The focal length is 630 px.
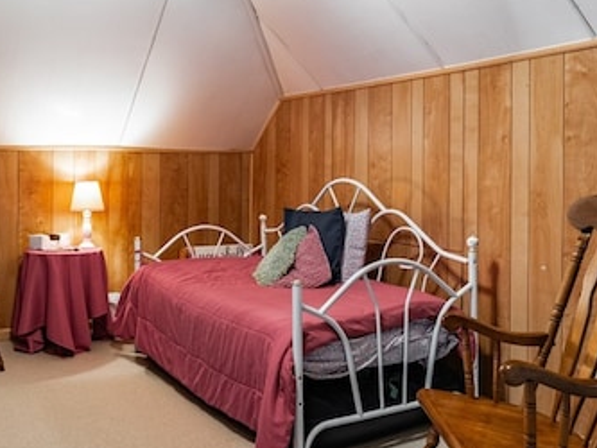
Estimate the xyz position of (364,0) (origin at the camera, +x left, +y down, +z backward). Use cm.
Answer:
(-34, -115, -317)

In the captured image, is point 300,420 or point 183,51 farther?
point 183,51

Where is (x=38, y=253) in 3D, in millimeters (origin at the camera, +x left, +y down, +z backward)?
(1649, 184, -3923)

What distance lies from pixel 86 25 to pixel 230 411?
228cm

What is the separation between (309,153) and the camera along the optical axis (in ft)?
14.4

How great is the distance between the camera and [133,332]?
3.84 metres

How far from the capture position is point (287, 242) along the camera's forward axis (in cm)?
345

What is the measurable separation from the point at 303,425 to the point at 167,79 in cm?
253

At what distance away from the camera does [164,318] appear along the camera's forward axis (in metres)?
3.40

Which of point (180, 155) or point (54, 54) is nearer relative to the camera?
point (54, 54)

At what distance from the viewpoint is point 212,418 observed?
9.90 feet

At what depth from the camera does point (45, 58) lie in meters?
3.61

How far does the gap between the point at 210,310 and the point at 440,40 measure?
5.75ft

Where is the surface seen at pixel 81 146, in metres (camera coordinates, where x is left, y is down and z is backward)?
(1.55, -0.56, -4.37)

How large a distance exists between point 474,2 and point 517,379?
178 cm

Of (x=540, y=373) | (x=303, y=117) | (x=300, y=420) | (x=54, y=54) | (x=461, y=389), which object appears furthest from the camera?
(x=303, y=117)

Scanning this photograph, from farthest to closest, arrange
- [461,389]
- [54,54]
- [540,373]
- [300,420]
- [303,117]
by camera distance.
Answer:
1. [303,117]
2. [54,54]
3. [461,389]
4. [300,420]
5. [540,373]

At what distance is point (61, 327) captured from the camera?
3.86 metres

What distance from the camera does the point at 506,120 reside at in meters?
2.99

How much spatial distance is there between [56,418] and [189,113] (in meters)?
2.30

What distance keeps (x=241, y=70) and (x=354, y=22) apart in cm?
115

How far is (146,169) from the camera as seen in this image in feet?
15.3
